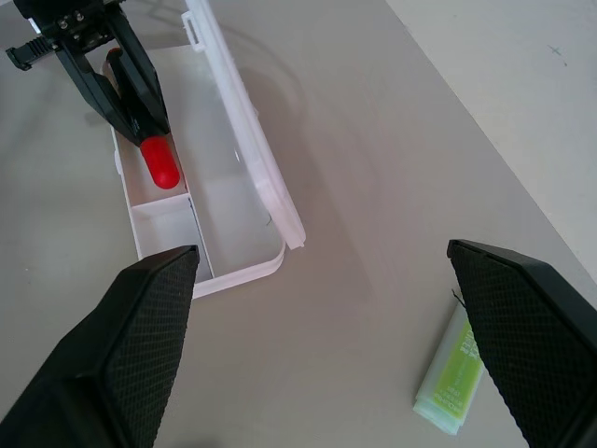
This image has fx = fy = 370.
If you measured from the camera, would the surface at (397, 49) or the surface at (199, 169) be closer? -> The surface at (199, 169)
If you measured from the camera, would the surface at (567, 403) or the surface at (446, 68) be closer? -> The surface at (567, 403)
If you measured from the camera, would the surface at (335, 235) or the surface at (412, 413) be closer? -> The surface at (412, 413)
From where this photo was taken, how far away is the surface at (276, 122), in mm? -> Approximately 281mm
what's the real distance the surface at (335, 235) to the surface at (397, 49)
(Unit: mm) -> Approximately 203mm
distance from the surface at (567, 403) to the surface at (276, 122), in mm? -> Approximately 252mm
